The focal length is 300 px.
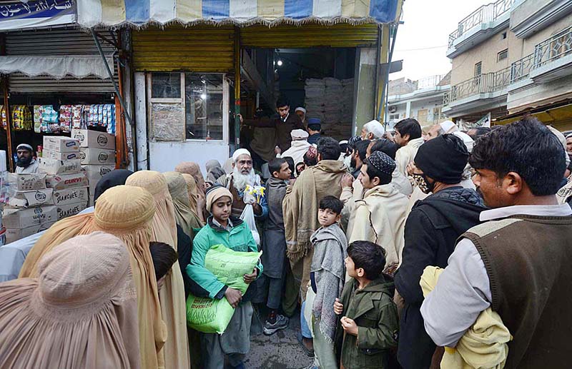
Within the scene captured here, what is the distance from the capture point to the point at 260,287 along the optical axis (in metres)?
3.56

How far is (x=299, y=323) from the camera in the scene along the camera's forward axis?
11.8ft

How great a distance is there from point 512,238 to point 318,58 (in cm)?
1110

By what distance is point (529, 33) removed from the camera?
16109mm

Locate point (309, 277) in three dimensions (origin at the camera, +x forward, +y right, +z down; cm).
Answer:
(302, 24, 95)

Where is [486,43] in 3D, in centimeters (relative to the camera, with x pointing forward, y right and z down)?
(2175, 1472, -1034)

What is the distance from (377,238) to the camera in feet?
7.50

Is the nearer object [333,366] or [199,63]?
[333,366]

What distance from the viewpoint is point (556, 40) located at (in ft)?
44.3

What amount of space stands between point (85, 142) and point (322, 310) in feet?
20.3

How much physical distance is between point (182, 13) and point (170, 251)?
404 centimetres

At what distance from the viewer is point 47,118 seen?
7137 mm

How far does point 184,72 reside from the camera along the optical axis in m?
6.24

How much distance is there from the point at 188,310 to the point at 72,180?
533cm

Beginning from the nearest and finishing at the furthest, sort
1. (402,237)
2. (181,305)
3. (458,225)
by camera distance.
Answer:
(458,225), (181,305), (402,237)

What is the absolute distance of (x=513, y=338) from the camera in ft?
3.57

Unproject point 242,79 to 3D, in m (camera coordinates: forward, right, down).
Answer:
(6.96, -1.02, -2.47)

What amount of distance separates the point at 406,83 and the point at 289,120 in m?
44.6

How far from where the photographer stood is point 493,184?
3.91 ft

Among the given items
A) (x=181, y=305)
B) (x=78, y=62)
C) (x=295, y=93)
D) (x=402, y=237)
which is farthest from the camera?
(x=295, y=93)

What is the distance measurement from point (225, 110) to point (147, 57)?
1935 mm

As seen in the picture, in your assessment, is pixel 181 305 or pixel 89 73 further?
pixel 89 73

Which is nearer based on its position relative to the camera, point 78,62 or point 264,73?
point 78,62
